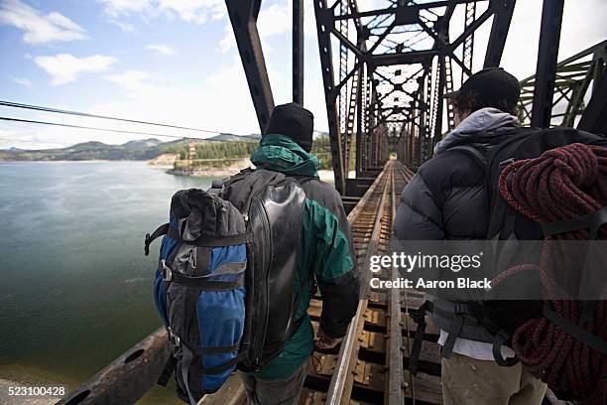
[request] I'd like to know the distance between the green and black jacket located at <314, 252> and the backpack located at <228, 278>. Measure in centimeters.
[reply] ~35.8 cm
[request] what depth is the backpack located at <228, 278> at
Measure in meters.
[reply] ~0.841 m
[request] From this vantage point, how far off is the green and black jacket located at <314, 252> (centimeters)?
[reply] ~111.2 cm
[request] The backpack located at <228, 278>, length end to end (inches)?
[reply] ~25.0 in
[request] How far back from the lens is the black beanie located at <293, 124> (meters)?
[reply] ~1.165 m
